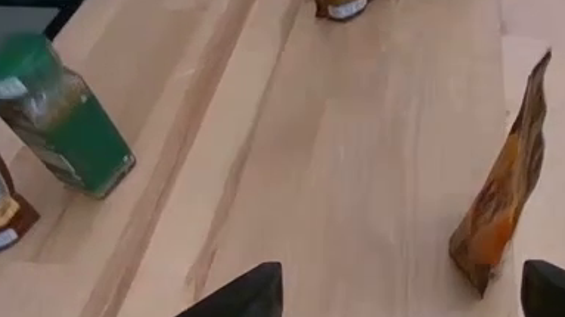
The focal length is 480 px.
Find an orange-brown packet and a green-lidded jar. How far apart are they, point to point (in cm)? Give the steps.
Orange-brown packet: at (486, 230), depth: about 23.8 cm
Green-lidded jar: at (43, 100), depth: about 27.3 cm
Gap across the image: about 25.6 cm
Depth gap = 27.3 - 23.8 = 3.5 cm
Straight-line distance = sqrt(gap across the image^2 + depth gap^2) = sqrt(25.6^2 + 3.5^2) = 25.8 cm
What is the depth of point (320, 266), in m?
0.29
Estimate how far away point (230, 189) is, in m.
0.33
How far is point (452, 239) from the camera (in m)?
0.29
